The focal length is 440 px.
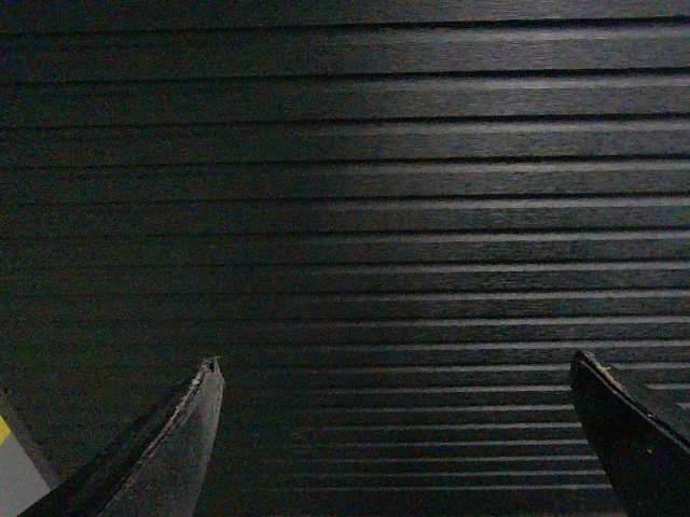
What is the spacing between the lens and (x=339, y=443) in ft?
1.201

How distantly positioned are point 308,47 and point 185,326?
0.210m

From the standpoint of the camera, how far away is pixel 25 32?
0.723 ft

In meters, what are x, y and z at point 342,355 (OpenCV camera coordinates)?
(-0.011, 0.066, 0.321)

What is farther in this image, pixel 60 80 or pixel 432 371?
pixel 432 371

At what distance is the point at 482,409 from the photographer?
0.361 meters

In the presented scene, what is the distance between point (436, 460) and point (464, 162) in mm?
265

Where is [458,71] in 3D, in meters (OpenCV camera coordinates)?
(0.054, -0.105, 0.229)

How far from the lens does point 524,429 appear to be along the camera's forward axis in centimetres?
37.6

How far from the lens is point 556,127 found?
0.795 ft

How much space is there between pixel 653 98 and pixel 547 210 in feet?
0.261

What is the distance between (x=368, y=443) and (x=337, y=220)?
206mm

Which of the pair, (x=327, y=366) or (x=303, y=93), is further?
(x=327, y=366)

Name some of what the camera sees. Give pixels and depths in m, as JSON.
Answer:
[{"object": "slatted panel", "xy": [377, 194], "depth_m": 0.260}]

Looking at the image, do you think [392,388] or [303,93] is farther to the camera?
[392,388]

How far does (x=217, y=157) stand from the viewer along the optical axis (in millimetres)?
249

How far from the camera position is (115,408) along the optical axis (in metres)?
0.344

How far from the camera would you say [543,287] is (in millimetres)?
293
